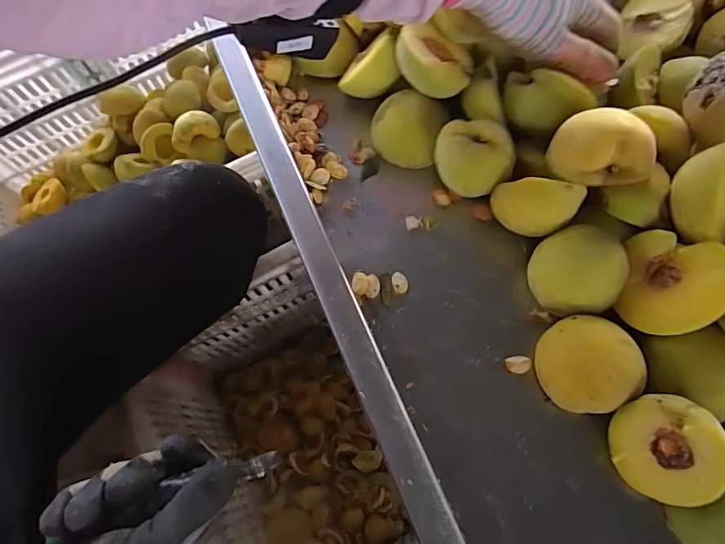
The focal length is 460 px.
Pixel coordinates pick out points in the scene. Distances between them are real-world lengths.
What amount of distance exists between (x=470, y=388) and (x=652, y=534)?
140 mm

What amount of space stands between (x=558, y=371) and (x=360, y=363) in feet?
0.44

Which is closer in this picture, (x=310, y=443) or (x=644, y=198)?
(x=644, y=198)

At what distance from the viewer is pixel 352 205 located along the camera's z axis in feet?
1.24

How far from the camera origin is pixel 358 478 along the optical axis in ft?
2.07

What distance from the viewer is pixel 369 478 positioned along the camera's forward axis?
626mm

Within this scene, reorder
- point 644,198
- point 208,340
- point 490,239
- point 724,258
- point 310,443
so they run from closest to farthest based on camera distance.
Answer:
1. point 724,258
2. point 644,198
3. point 490,239
4. point 208,340
5. point 310,443

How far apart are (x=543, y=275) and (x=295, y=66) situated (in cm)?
28.5

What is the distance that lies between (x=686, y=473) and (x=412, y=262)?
0.21 m

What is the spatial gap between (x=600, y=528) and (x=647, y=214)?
8.18 inches

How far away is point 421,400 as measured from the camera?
319 millimetres

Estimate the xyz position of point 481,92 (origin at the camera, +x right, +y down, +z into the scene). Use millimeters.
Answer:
(90, -136, 347)

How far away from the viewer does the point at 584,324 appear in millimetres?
302

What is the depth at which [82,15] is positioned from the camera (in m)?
0.20

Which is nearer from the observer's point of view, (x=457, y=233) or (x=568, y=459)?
(x=568, y=459)

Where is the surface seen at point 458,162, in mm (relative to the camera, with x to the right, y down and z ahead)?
(71, -81, 336)

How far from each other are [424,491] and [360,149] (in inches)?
10.56

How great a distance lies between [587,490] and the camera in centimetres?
29.5

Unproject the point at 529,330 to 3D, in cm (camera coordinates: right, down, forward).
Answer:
(12.1, 4.2, 33.0)

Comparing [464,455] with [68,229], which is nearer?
[464,455]

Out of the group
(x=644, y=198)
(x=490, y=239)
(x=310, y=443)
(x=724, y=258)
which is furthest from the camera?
(x=310, y=443)

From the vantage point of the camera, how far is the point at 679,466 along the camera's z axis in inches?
10.58

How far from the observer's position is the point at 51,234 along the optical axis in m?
0.39
